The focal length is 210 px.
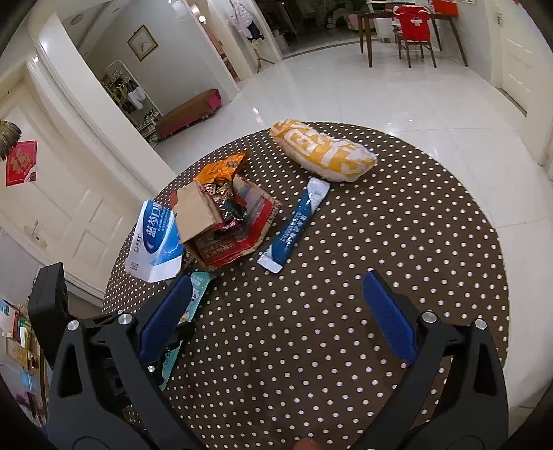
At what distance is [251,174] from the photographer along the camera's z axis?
28.2 cm

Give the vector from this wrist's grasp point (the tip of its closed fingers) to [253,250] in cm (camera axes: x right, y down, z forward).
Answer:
(-2.4, -0.2, 7.5)

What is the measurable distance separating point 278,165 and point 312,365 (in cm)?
22.7

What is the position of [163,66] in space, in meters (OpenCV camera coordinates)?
(-1.745, -2.261, 2.354)

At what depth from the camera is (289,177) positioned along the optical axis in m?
0.249

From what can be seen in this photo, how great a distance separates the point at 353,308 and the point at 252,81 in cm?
384.3

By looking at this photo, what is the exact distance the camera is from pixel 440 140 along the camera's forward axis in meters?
1.002

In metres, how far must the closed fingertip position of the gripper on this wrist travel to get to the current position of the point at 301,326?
0.055

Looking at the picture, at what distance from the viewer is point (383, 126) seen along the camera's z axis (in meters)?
1.268

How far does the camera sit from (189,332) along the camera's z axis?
6.61 inches

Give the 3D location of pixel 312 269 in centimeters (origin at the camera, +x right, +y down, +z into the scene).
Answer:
(2.9, 4.6, 17.1)

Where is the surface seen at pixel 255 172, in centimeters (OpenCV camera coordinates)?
(-2.9, -5.6, 28.3)

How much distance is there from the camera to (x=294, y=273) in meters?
0.175

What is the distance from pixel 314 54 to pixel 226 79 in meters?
1.703

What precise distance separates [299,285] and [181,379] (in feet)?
0.504

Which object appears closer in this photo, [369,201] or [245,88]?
[369,201]

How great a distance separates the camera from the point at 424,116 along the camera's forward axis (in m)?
1.173

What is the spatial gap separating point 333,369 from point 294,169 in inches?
8.40

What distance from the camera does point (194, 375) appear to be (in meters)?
0.147

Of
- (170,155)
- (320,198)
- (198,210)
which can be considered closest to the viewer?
(198,210)

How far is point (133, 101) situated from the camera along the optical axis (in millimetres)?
2648

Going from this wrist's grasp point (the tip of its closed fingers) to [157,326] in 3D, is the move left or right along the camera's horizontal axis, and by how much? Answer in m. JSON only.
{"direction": "left", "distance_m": 0.050}

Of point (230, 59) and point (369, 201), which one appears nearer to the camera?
point (369, 201)

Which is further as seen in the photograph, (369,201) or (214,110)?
(214,110)

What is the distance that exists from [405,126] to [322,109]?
2.487 feet

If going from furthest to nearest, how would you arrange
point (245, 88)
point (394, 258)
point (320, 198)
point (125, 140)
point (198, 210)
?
point (245, 88) > point (125, 140) > point (320, 198) > point (198, 210) > point (394, 258)

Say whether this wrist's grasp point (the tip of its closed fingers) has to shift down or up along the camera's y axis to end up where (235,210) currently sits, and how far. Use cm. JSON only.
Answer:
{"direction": "up", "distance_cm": 4.0}
